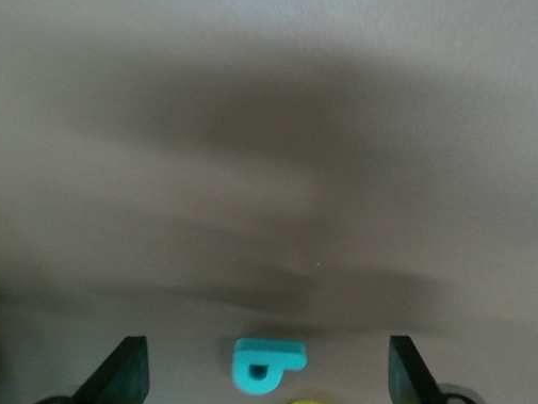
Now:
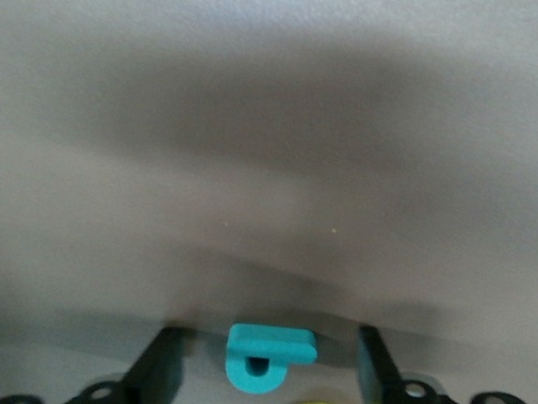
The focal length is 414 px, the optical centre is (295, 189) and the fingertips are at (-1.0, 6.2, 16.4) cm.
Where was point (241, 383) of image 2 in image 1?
[244, 385]
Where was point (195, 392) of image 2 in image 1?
[195, 384]
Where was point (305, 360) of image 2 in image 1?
[297, 367]
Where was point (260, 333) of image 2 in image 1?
[263, 345]
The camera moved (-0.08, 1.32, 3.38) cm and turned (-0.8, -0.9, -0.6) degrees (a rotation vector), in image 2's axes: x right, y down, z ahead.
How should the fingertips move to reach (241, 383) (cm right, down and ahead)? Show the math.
Match in image 1: (244, 385)
Lens distortion: small
Without the rotation = (244, 385) rotated by (0.8, 0.9, 0.6) degrees = (249, 377)
Shift in x = 249 − 241 = 8 px, too small to triangulate
Estimated depth ≈ 14.8 cm
Right of the camera = (x − centre x) × depth / focal length = (241 − 295) × 14.8 / 414 = -1.9 cm
Down from the camera = (y − centre y) × depth / focal length = (383 − 189) × 14.8 / 414 = 6.9 cm
Offset = (right, down, depth) − fingertips = (-1.9, 6.9, 14.8) − (-1.0, 6.2, 16.4) = (-0.9, 0.7, -1.6) cm
Is that point where the fingertips would close? yes
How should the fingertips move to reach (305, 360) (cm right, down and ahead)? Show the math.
Match in image 1: (297, 367)
Lens distortion: small
Without the rotation = (297, 367) rotated by (0.8, 0.9, 0.6) degrees = (302, 360)
Shift in x = 302 − 305 = -3 px, too small to triangulate
Estimated depth ≈ 14.5 cm
Right of the camera = (x − centre x) × depth / focal length = (305 − 295) × 14.5 / 414 = 0.4 cm
Down from the camera = (y − centre y) × depth / focal length = (360 − 189) × 14.5 / 414 = 6.0 cm
Offset = (right, down, depth) − fingertips = (0.4, 6.0, 14.5) − (-1.0, 6.2, 16.4) = (1.4, -0.2, -1.9) cm
Is that point where the fingertips would close? yes
